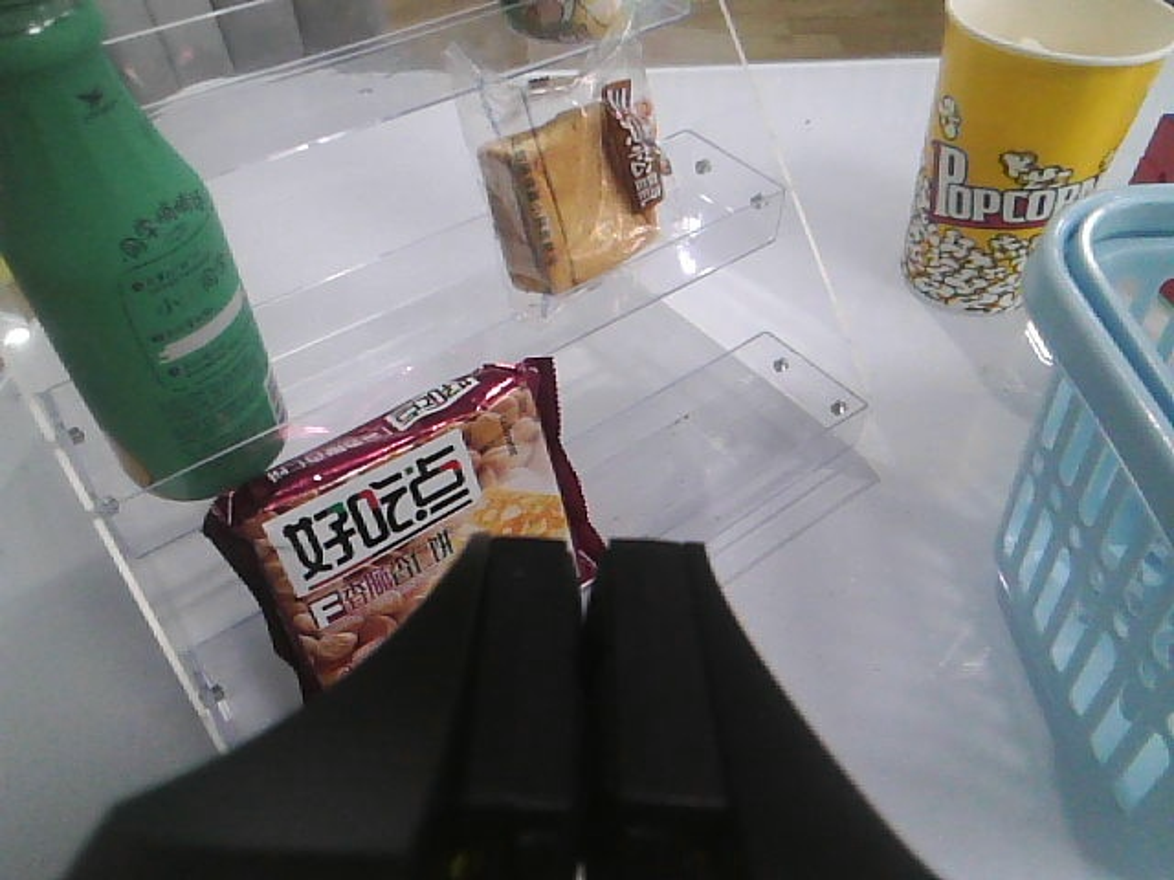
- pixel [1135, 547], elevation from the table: 123 millimetres.
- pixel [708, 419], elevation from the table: 0 millimetres.
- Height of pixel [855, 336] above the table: 0 millimetres.
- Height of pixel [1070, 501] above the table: 101 millimetres.
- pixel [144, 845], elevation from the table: 316 millimetres.
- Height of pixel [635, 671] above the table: 299 millimetres.
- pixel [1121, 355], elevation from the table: 186 millimetres.
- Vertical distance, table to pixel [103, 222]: 226 millimetres.
